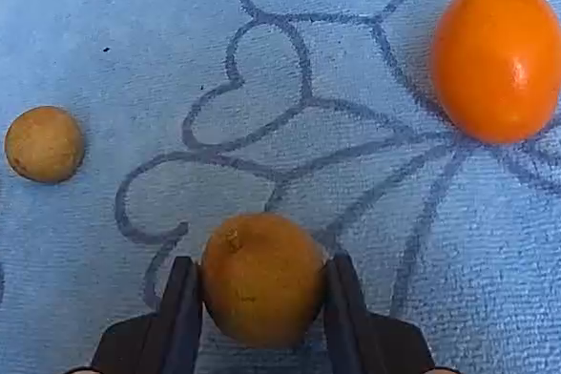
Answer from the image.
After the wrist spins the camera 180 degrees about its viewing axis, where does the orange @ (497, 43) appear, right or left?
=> Left
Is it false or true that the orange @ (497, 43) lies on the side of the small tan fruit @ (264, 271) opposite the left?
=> True
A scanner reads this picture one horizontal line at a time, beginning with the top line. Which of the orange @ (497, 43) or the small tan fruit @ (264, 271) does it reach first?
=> The orange
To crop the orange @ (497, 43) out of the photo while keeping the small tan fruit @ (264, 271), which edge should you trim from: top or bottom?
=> Top
